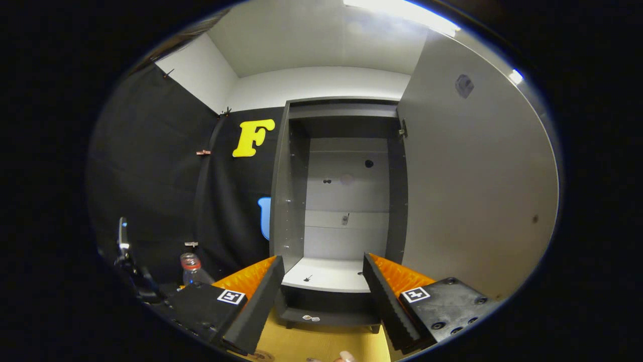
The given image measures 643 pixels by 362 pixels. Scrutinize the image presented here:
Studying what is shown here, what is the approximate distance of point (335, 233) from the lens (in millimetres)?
593

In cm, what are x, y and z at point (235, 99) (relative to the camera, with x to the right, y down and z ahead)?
(-77.9, -86.8, 109.7)

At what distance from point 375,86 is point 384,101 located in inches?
38.98

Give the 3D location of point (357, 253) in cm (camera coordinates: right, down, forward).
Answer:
(13.5, 30.3, 56.8)

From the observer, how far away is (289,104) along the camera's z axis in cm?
44.5

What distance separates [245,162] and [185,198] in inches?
18.22

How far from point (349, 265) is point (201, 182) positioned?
3.174 ft

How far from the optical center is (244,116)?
0.967m

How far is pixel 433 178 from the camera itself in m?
0.241

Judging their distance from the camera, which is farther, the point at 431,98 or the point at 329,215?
the point at 329,215

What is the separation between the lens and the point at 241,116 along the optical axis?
0.969 m

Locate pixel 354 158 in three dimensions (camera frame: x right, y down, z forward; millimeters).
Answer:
(130, -125, 645)

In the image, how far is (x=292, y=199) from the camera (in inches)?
19.50

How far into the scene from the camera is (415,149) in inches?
12.22

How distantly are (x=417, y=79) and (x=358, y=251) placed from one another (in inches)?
25.58

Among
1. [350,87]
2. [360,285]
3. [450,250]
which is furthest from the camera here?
[350,87]

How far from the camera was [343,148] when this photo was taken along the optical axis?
0.661 metres

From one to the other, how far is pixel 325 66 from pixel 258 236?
169.4 centimetres

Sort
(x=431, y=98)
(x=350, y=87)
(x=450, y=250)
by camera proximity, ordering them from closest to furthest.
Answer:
1. (x=450, y=250)
2. (x=431, y=98)
3. (x=350, y=87)

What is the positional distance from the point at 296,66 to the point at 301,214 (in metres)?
1.548

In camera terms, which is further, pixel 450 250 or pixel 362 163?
pixel 362 163

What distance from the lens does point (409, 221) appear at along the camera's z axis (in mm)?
335

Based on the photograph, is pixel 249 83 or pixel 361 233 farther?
pixel 249 83
